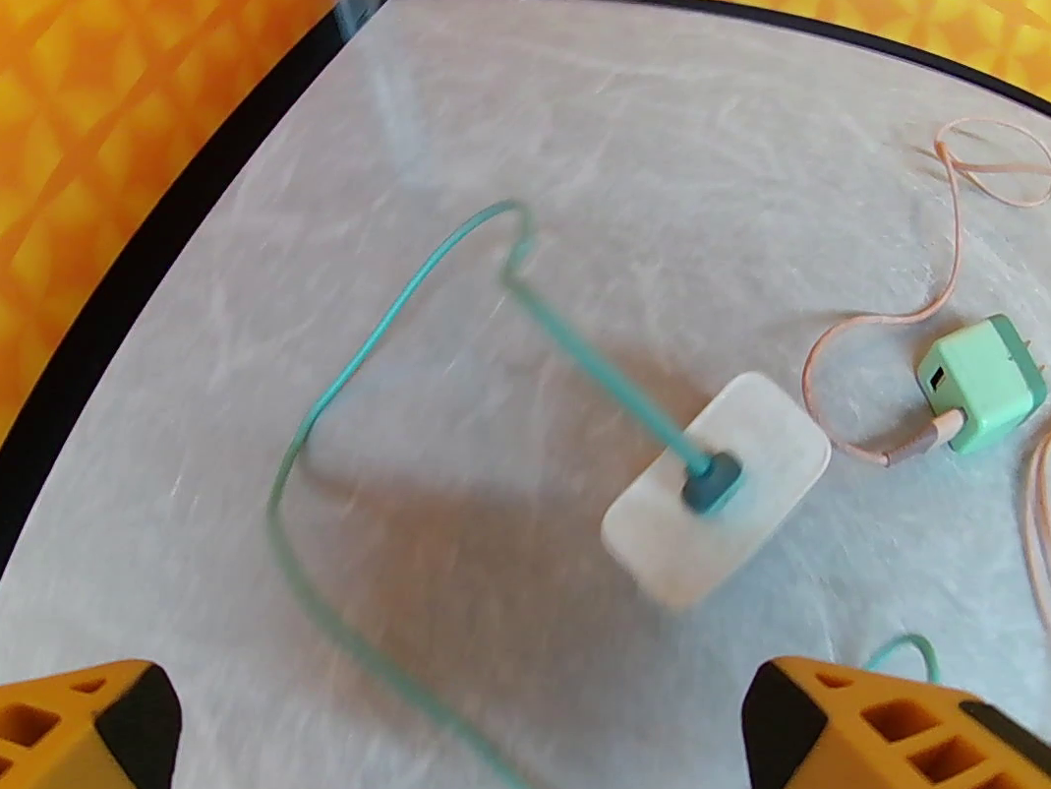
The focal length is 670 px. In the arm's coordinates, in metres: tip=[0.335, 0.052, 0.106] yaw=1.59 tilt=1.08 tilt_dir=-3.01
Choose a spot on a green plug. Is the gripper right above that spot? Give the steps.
Green plug: pixel (981, 373)
Where the gripper would land: (478, 716)
Error right in the picture ≈ 0.191 m
Error up in the picture ≈ 0.079 m
Picture right, in the arm's axes = (cos(yaw), sin(yaw)) = (cos(1.59), sin(1.59)) = (-0.019, 1.000)
Picture up, in the arm's axes = (-sin(yaw), cos(yaw)) = (-1.000, -0.019)
Move = error right × picture right + error up × picture up = 0.191 × (-0.019, 1.000) + 0.079 × (-1.000, -0.019) = (-0.083, 0.189) m
Target = tip + move = (0.335, 0.052) + (-0.083, 0.189) = (0.252, 0.241) m
Length of the move = √((-0.083)² + 0.189²) = 0.206 m
Lined up (within 0.02 m)? 0.206 ≥ 0.02, so no
